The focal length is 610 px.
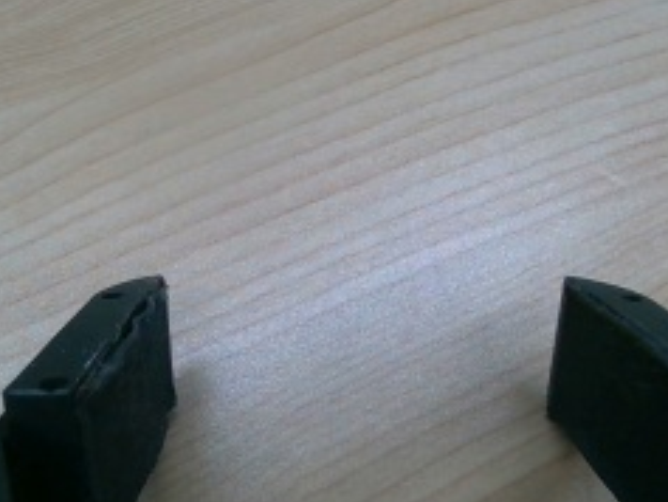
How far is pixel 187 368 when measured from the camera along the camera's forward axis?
10.7 centimetres

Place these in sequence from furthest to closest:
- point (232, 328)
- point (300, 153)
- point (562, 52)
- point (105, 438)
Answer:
1. point (562, 52)
2. point (300, 153)
3. point (232, 328)
4. point (105, 438)

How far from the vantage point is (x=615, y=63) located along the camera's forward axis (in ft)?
0.510

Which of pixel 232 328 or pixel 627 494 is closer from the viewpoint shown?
pixel 627 494

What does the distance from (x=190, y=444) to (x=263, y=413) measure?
0.043 feet

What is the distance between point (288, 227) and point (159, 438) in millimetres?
50

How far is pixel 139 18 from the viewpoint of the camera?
15.9 centimetres

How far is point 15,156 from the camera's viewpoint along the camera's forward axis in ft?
0.433

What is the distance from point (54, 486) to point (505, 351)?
0.257ft

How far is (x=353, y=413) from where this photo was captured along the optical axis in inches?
4.10

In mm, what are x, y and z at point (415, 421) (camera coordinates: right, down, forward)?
(14, 29, 104)

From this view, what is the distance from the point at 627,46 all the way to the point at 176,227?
0.394 feet

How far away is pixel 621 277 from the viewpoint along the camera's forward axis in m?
0.121

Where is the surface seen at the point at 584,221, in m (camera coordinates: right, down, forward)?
(0.051, -0.006, 0.128)

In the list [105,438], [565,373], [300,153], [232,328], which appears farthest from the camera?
[300,153]

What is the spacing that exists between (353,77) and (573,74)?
0.053 metres

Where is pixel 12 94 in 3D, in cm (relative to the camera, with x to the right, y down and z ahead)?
(-7.6, -3.7, 14.2)

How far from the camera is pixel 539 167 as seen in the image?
0.136 metres

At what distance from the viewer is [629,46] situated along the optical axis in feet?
0.522

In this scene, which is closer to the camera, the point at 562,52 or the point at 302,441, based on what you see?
the point at 302,441

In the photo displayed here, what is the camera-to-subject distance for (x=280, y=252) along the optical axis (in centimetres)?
12.1

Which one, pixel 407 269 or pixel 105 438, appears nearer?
pixel 105 438

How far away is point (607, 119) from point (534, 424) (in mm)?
77
